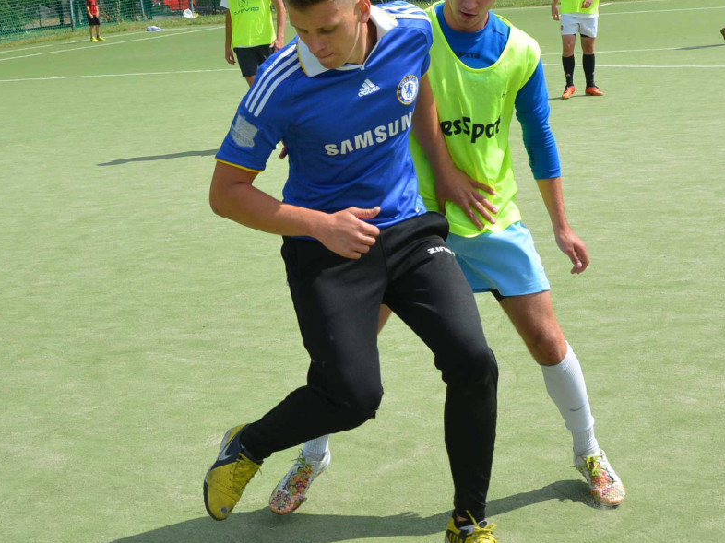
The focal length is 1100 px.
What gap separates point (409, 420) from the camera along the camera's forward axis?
4652 mm

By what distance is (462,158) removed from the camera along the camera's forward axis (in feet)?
12.7

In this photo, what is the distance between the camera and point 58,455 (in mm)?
4487

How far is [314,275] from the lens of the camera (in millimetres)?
3444

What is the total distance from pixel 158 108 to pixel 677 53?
8.64m

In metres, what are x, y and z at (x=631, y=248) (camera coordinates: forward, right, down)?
(6.98, 1.71, -0.15)

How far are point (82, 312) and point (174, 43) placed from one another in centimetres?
2406

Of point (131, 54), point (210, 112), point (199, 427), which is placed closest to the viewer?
point (199, 427)

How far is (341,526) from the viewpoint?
12.6 feet

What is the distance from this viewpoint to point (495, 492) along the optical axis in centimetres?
400

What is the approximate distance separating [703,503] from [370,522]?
3.79 feet

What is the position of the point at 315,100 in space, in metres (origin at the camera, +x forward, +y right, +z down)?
(3.28, -0.14, -0.51)

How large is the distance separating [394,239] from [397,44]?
61 centimetres

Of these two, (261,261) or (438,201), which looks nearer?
(438,201)

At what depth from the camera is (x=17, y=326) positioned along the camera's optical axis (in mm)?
6252

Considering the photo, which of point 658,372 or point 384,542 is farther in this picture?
point 658,372

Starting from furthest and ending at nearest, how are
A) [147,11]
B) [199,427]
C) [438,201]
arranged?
[147,11] → [199,427] → [438,201]

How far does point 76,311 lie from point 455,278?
3.56 metres

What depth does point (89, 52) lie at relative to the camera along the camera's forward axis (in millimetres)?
28376

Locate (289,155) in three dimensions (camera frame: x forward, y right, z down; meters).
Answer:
(3.49, -0.23, -0.37)

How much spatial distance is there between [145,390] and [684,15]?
2457cm

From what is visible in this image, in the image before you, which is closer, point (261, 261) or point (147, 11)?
point (261, 261)

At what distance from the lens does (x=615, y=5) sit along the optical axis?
106 ft
